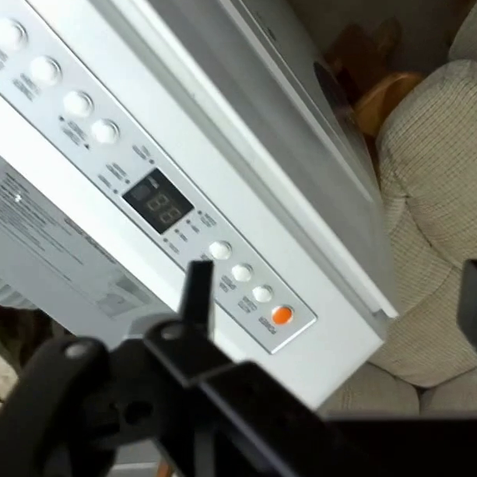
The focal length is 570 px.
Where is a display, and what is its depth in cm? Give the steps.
Pixel: (159, 201)
Opposite edges: (138, 181), (178, 221)
Apparent size = sqrt((178 - 138)^2 + (221 - 181)^2) = 57 px
Actual size: about 3.7 cm
Depth = focal length * actual size / apparent size = 570 * 3.7 / 57 = 37.0 cm
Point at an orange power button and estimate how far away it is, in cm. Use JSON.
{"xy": [282, 315], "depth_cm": 42.6}
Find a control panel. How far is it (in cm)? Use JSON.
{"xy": [122, 148], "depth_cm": 34.4}
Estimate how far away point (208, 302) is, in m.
0.136
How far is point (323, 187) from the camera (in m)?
0.446
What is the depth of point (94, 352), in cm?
10.9
